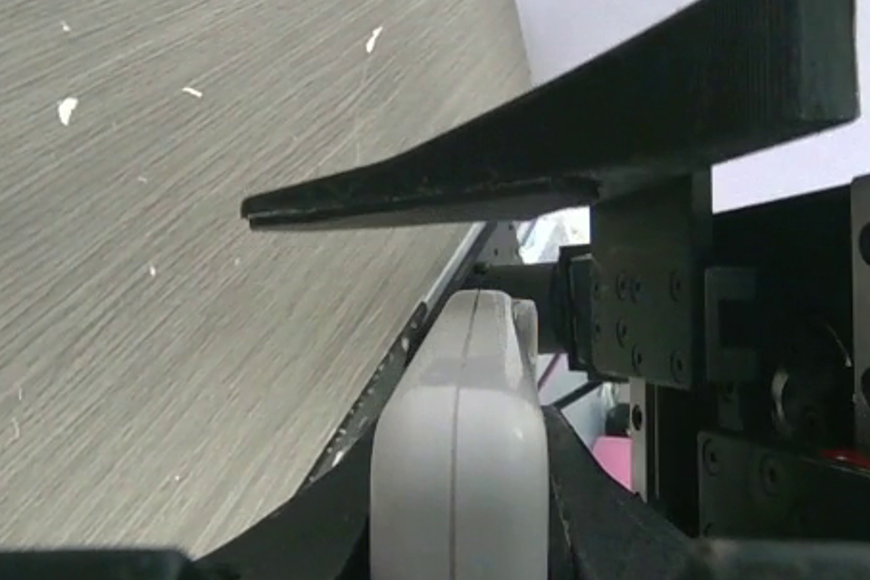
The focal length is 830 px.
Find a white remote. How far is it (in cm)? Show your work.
Position in the image: (461, 456)
Endpoints: (369, 530), (548, 530)
Size in the image = 548 - 369 = 179 px
Actual size: about 1.7 cm
Distance = focal length * actual size / size in the image = 830 * 1.7 / 179 = 7.9 cm
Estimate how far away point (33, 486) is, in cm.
25.2
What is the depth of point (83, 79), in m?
0.279
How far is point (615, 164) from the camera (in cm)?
12.7
